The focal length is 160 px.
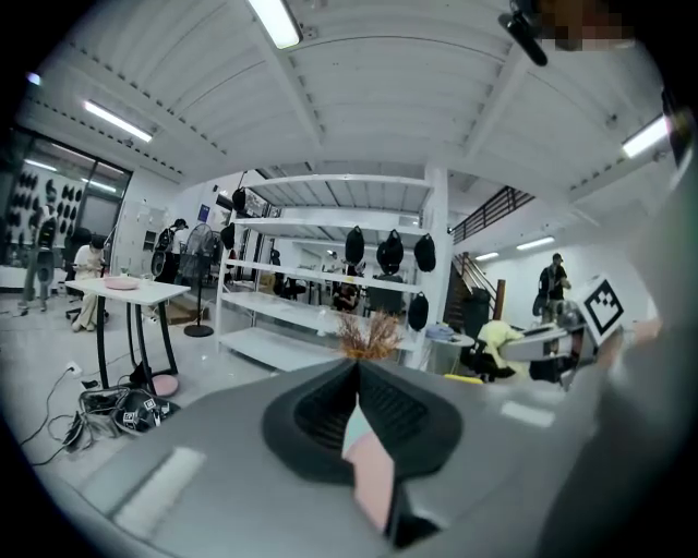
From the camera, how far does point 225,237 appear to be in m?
1.352

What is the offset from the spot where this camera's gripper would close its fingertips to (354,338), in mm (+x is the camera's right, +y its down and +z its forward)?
(-3, 126, 345)

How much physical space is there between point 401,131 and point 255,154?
7.427ft

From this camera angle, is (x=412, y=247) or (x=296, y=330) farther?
(x=296, y=330)

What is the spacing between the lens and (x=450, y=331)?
3.650ft

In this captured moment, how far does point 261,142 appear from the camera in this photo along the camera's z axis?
184.3 centimetres

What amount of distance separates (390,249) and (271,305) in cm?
120.4

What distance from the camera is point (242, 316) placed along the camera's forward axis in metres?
2.000

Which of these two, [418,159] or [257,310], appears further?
[418,159]

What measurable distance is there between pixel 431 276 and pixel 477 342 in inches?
30.13

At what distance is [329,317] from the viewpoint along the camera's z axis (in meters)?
1.497

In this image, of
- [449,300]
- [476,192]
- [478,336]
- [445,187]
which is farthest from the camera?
[476,192]

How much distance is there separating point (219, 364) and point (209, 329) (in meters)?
0.862

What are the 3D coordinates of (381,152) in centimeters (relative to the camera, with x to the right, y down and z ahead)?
(36.2, -161.8, 181.3)

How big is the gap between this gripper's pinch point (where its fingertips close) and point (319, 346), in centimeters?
190.8

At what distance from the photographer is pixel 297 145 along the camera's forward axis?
1898 millimetres

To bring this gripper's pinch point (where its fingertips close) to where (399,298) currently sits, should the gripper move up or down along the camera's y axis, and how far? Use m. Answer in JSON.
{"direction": "down", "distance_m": 0.190}

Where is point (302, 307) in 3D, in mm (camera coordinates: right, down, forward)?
(-532, 332, 1668)

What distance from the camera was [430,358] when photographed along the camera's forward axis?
122.4 centimetres

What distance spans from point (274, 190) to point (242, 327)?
1.795 metres

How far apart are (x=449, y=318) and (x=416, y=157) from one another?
13.300 feet

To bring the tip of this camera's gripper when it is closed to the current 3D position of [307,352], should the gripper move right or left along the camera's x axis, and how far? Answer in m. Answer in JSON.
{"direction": "left", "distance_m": 0.493}

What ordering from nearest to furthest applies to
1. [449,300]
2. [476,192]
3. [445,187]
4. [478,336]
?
[478,336]
[445,187]
[449,300]
[476,192]

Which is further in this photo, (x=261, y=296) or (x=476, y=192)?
(x=476, y=192)

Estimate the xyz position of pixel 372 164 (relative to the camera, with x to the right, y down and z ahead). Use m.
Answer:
(0.429, -2.519, 3.233)

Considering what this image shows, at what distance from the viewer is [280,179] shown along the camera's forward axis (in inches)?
54.56

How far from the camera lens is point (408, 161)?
1.809 metres
